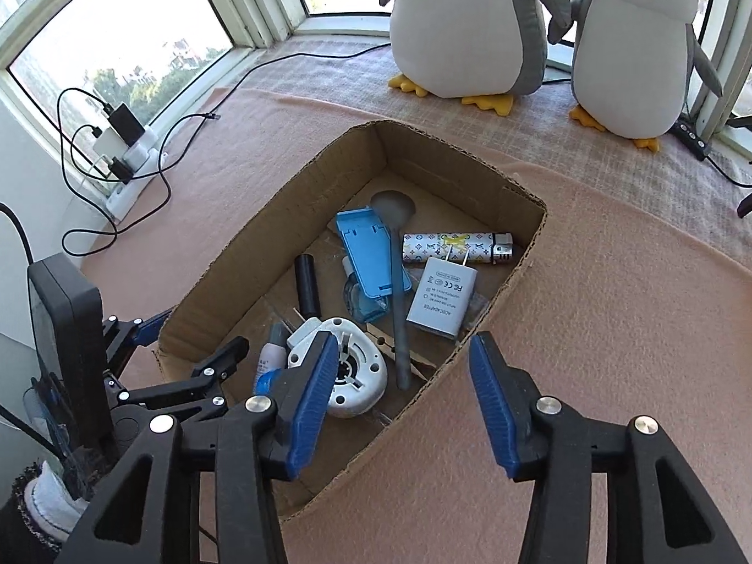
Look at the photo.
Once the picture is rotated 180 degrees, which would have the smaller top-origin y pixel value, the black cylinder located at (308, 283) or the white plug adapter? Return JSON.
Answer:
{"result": "the white plug adapter"}
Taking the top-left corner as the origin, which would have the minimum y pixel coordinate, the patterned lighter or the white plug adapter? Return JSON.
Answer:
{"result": "the patterned lighter"}
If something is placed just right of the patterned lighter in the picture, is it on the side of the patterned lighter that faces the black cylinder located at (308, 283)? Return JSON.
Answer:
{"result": "no"}
